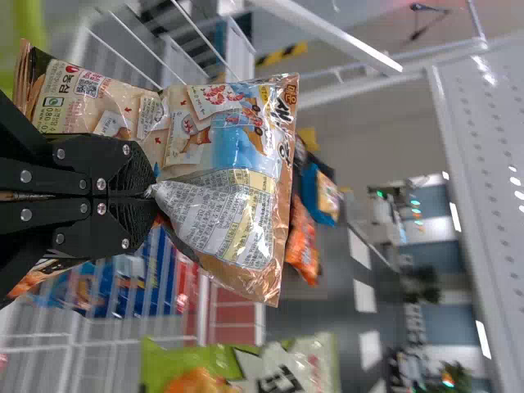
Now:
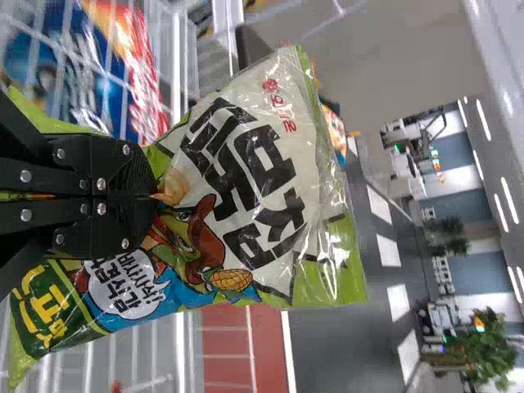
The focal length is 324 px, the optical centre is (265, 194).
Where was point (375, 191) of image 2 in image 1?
[356, 235]
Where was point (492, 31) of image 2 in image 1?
[480, 243]
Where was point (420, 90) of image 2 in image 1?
[408, 162]
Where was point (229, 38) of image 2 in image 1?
hidden
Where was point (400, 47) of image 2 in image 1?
[394, 126]
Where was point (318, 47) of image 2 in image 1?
[320, 116]
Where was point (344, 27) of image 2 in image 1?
[345, 104]
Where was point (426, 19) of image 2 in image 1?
[418, 107]
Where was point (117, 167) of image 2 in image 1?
on the gripper
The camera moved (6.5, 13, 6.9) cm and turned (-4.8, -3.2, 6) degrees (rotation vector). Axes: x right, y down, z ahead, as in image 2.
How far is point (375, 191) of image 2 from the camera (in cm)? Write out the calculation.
Same point in image 1: (356, 235)
Lens distortion: small
With the camera's turn undone = (356, 235) rotated by (4.8, 3.2, -6) degrees = (378, 197)
Disparity in y = 197 − 191 = 6 px, too small to triangulate
Depth ≈ 624.5 cm
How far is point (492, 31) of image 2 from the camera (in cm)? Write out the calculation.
Same point in image 1: (480, 243)
Lens distortion: small
With the camera's turn undone = (480, 243) rotated by (4.8, 3.2, -6) degrees = (508, 193)
Disparity in y = 193 − 31 = 162 px
Pixels from centre = 193 − 194 = -1 px
Depth = (focal length × move down − pixels from centre × move ahead) / disparity = (324 × 13 − (-1) × 6.9) / 162 = (4212 − (-6.9)) / 162 = 4218.9 / 162 = 26.0 cm
